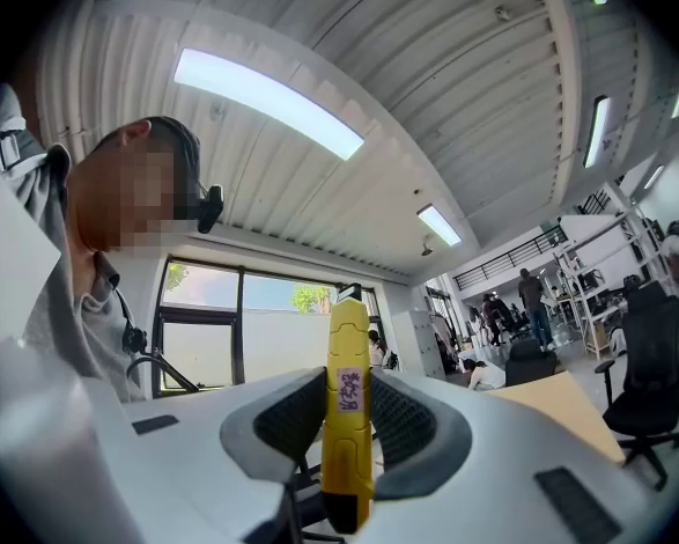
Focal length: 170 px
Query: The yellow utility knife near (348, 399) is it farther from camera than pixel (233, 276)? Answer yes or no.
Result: No.
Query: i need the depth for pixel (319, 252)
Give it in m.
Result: 2.771 metres.
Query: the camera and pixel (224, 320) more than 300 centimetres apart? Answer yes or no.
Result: No.
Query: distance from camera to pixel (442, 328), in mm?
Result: 3945 millimetres.
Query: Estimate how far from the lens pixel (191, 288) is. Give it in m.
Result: 1.837 metres.
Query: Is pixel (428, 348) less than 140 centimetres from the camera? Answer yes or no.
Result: No.
